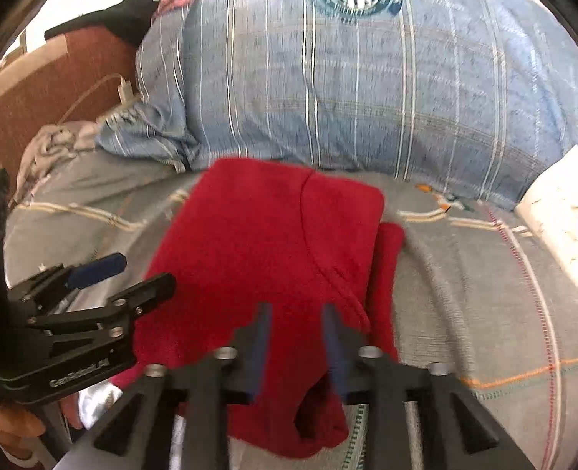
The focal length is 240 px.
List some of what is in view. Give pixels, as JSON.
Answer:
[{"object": "brown headboard", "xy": [39, 98]}]

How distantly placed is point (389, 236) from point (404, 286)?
0.045m

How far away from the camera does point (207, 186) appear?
0.736ft

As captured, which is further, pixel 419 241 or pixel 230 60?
pixel 230 60

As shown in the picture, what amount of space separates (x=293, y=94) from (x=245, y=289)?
294mm

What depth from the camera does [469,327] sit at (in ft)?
0.472

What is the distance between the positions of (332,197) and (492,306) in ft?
0.606

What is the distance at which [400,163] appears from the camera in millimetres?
306

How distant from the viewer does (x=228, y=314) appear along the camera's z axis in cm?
14.1

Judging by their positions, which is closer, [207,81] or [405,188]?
[405,188]

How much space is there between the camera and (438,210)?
0.252 metres

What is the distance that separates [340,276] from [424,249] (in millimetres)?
106

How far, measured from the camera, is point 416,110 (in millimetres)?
256

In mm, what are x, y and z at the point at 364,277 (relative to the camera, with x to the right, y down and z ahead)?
(51, 29, 153)

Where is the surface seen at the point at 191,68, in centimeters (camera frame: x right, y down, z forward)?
(-18.8, -32.4, 34.8)

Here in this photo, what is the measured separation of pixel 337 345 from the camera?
0.083m

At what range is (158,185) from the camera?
1.277ft

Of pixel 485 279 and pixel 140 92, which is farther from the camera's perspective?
pixel 140 92
